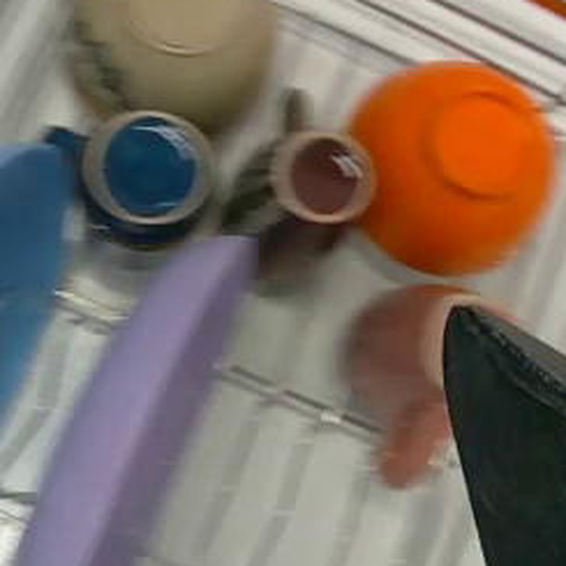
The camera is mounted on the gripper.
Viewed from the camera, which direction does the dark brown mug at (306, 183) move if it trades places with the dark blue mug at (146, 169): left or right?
left
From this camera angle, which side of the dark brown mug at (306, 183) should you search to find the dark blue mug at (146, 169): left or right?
left
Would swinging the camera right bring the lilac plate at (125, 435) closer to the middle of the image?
no
